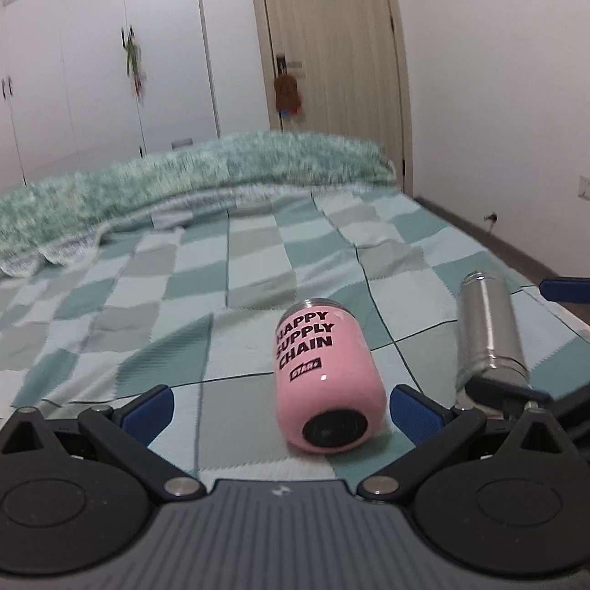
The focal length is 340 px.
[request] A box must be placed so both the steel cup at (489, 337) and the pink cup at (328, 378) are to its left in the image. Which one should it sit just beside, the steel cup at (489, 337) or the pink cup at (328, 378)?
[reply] The steel cup.
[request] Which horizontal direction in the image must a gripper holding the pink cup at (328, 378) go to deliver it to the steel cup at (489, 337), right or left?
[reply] Right.
